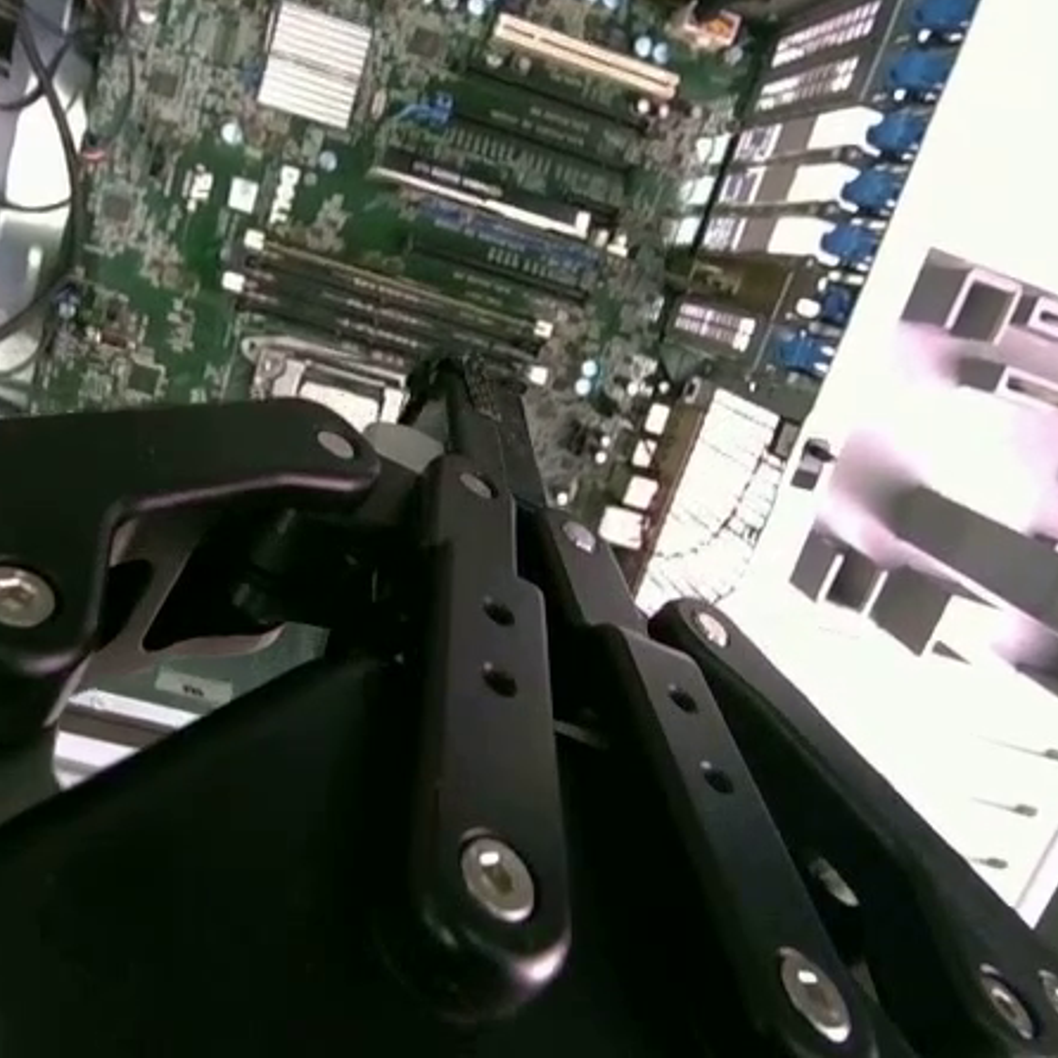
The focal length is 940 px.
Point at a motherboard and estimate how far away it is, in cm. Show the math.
Pixel: (392, 155)
Endpoints: (113, 142), (664, 255)
Apparent size = √((664 - 113)² + (255 - 142)²) = 562 px
Real size ≈ 26.2 cm
Distance = focal length × real size / apparent size = 940 × 26.2 / 562 = 43.8 cm
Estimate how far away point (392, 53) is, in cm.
41.9
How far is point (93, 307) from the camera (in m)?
0.443
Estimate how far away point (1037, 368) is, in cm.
49.0
